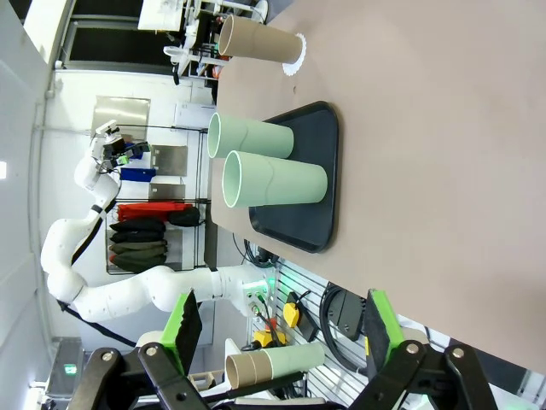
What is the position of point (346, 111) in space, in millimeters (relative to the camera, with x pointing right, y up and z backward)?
(115, 164, -466)

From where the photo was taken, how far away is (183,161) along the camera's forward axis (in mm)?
4181

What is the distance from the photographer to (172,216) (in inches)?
158.17

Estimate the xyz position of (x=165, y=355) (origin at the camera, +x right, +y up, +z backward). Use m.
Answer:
(-0.038, -0.049, -0.095)

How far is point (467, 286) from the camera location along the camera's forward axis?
28.1 cm

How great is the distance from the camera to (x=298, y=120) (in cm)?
59.2

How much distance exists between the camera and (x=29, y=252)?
307.0 cm

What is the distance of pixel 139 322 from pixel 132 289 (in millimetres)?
3400

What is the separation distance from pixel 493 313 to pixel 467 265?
61mm

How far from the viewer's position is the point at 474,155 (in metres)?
0.28

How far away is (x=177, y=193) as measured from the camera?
4.20m

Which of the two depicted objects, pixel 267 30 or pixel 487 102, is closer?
pixel 487 102

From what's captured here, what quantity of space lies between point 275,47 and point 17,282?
3.81 metres

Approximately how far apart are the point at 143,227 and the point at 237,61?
136.32 inches

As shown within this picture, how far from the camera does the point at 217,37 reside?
2.84m

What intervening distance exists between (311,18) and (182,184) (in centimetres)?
392.2

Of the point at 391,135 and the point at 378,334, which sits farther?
the point at 391,135

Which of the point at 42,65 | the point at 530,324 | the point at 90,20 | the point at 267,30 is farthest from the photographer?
the point at 90,20

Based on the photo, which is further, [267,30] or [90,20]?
[90,20]

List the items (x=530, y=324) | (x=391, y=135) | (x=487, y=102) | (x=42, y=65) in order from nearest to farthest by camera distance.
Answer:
(x=530, y=324) → (x=487, y=102) → (x=391, y=135) → (x=42, y=65)

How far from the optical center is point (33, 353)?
280.9cm

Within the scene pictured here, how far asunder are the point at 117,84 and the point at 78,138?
935 millimetres

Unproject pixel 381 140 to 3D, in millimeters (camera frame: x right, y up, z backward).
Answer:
(147, 102, -401)
